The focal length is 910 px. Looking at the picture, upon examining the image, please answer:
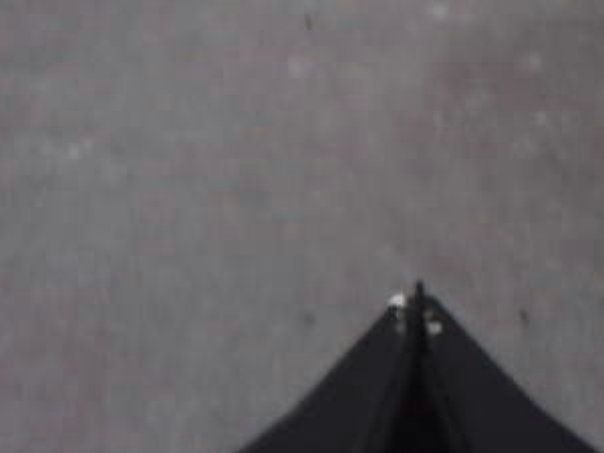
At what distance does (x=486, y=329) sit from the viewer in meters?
0.307

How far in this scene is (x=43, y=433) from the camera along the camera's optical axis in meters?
0.287

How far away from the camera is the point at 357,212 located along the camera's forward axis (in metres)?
0.364

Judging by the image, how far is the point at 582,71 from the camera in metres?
0.451

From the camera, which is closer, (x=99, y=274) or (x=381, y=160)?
(x=99, y=274)

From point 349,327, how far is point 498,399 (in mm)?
215

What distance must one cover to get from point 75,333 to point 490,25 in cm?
29.3

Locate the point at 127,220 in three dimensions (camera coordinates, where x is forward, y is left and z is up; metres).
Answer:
(0.370, 0.067, 0.003)

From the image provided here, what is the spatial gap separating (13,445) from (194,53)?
0.256 meters

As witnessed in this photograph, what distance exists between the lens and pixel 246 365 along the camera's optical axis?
0.302 m

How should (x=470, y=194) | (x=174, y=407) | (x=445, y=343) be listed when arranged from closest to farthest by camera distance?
(x=445, y=343) < (x=174, y=407) < (x=470, y=194)

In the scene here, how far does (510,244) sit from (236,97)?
166 millimetres

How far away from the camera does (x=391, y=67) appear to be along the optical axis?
0.463 meters

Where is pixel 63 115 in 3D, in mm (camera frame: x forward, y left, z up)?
(440, 110, 52)

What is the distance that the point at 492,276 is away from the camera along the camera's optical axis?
0.328 meters

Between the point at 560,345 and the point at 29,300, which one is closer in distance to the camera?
the point at 560,345

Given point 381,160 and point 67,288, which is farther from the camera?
point 381,160

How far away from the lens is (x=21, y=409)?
0.970ft

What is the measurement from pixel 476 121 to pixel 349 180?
7.5 centimetres

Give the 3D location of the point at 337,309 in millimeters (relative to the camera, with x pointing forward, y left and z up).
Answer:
(320, -12, -28)

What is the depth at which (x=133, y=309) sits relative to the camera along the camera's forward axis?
0.327 metres

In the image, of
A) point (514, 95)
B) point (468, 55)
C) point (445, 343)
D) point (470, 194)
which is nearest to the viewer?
point (445, 343)
